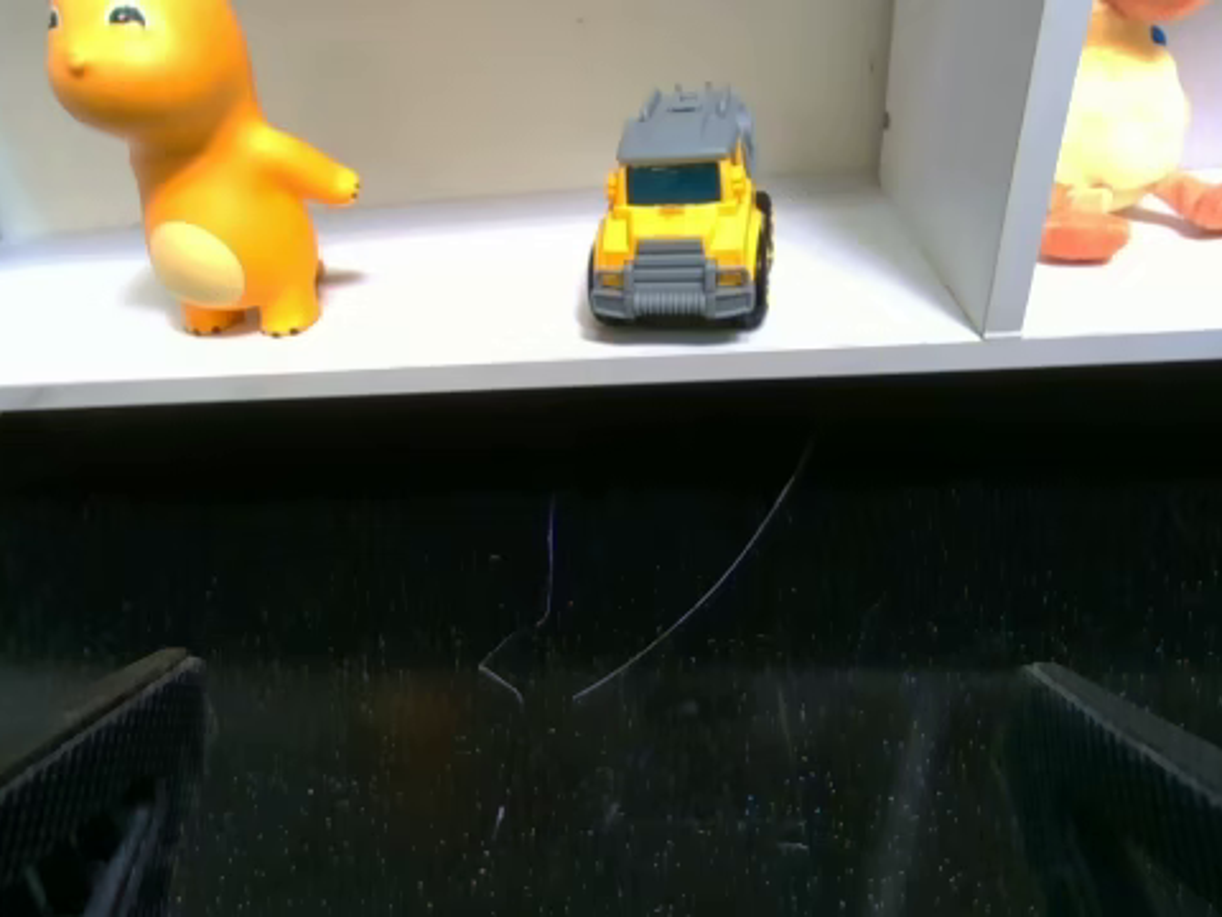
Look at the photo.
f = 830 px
* **yellow truck visible:** Yes
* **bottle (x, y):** Bottle not visible
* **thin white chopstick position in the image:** Not in the image
